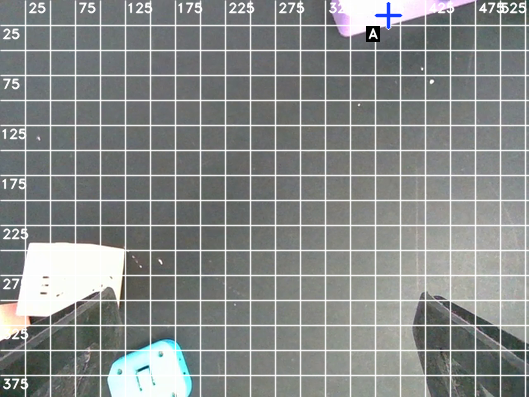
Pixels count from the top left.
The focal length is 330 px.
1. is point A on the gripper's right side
Yes
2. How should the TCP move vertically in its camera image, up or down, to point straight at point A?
Head up to aim at point A.
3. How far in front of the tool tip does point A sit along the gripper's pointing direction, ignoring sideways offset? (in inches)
Approx. 12.6 inches.
